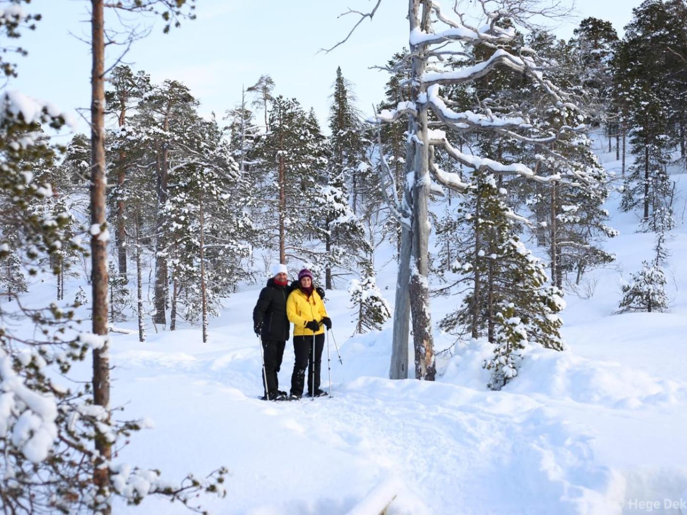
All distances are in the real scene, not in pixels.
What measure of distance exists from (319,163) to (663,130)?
71.8ft

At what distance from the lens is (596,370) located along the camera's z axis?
785 cm

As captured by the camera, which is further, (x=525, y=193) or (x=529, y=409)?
(x=525, y=193)

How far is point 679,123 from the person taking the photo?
36.4 m

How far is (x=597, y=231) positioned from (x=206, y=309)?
966 inches

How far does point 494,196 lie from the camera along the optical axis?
10.1m

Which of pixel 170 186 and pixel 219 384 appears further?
pixel 170 186

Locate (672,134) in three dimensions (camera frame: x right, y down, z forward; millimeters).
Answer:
(22414, -8422, 33715)

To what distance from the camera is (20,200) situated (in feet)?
9.65

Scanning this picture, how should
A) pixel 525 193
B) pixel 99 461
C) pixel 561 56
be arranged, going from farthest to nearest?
1. pixel 525 193
2. pixel 561 56
3. pixel 99 461

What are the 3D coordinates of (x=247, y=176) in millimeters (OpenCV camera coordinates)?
(-6191, -5212, 31909)

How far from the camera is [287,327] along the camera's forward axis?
856cm

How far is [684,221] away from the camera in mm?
30266

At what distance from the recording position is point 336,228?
2977 centimetres

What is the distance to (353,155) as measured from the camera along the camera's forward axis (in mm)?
34623

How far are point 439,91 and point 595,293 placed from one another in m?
16.9

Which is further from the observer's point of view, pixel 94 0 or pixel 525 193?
pixel 525 193

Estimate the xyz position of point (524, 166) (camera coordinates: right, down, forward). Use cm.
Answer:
(350, -175, 958)

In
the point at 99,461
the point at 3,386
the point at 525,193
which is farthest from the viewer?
the point at 525,193

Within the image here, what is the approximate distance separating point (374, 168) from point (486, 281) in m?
19.0

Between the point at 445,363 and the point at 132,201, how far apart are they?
17660mm

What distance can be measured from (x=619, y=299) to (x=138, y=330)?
23.6 m

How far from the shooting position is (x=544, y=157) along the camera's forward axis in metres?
9.89
